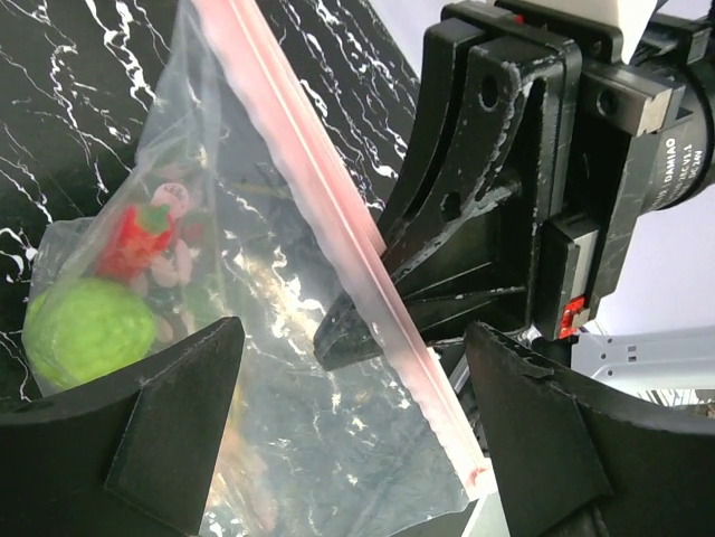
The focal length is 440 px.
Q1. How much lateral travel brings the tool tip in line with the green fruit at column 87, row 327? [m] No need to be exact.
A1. left by 0.17 metres

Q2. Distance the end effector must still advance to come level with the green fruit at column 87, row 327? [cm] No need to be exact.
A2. 6 centimetres

